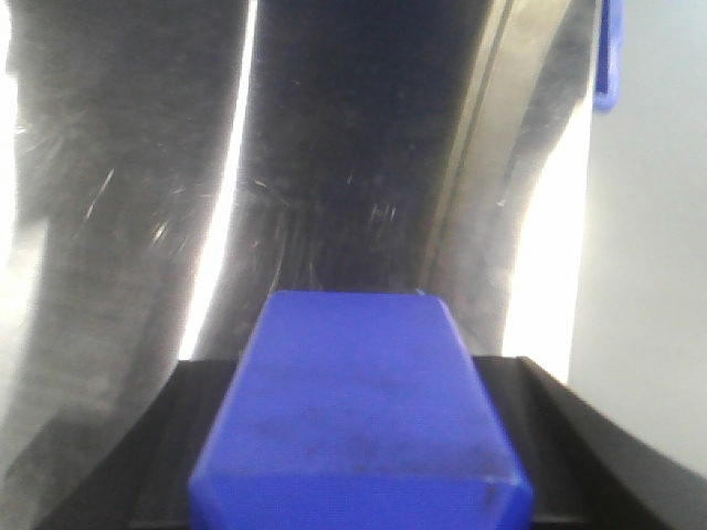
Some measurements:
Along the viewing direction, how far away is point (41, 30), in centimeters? 28.5 cm
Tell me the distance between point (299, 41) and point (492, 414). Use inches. 10.2 in
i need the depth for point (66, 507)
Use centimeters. 7.3 cm
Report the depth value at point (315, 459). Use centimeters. 6.8 cm
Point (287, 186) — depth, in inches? 10.2 in
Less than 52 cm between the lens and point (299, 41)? Yes
